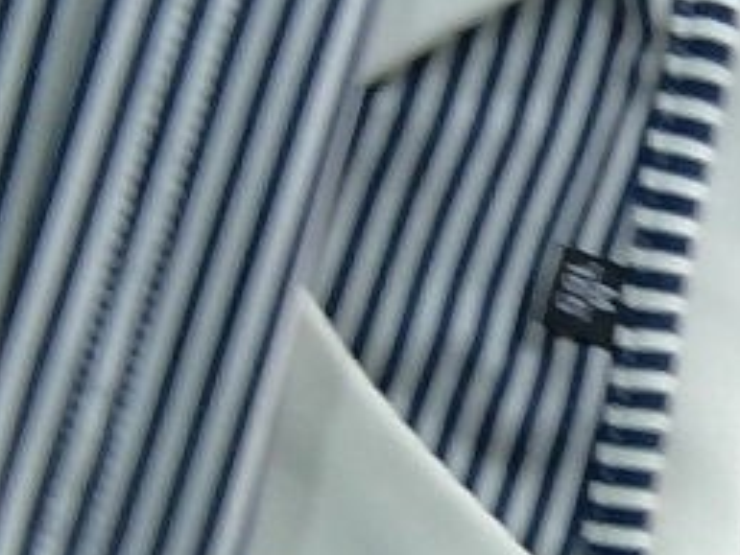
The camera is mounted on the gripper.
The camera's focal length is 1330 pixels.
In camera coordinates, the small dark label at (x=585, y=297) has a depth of 22.5cm.
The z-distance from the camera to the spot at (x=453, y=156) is 22.4cm.
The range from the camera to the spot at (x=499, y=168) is 22.5cm.
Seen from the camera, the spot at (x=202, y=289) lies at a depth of 21.0cm.
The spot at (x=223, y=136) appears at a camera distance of 21.3cm.
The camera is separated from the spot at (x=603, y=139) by 22.8cm.
